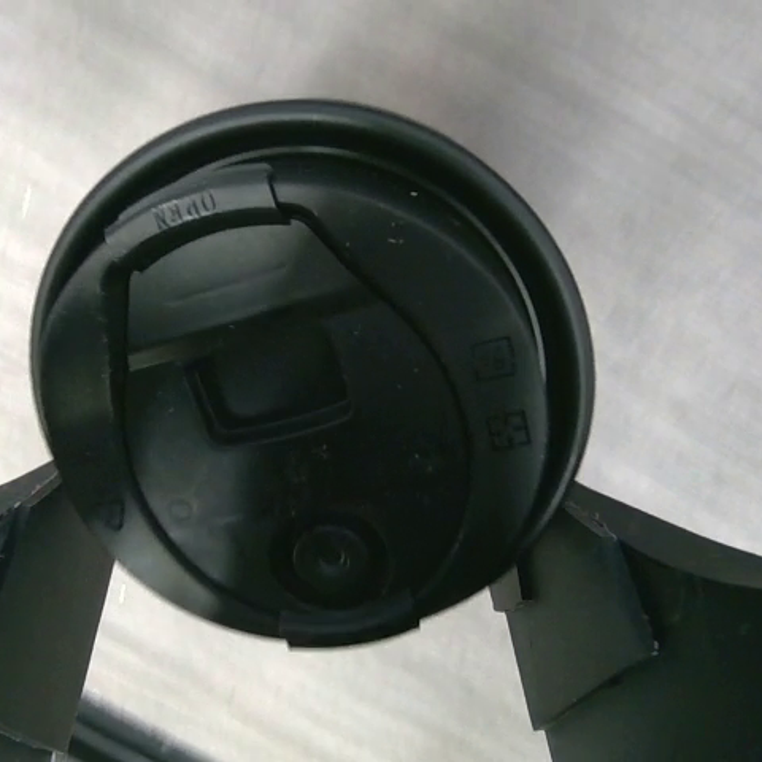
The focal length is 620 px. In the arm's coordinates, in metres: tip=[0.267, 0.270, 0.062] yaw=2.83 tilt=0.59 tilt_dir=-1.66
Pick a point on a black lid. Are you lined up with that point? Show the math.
Black lid: at (313, 356)
Where the gripper would land: (301, 455)
Offset right in the image ~ 0.011 m
Offset up in the image ~ 0.039 m
Image right, in the arm's axes = (cos(yaw), sin(yaw)) = (cos(2.83), sin(2.83)) = (-0.952, 0.307)
Image up, in the arm's axes = (-sin(yaw), cos(yaw)) = (-0.307, -0.952)
Move = offset right * image right + offset up * image up = 0.011 * (-0.952, 0.307) + 0.039 * (-0.307, -0.952) = (-0.022, -0.034) m
Target = tip + move = (0.267, 0.270) + (-0.022, -0.034) = (0.245, 0.236) m
Length of the move = sqrt((-0.022)**2 + (-0.034)**2) = 0.040 m
Lined up (within 0.02 m)? 0.040 >= 0.02, so no
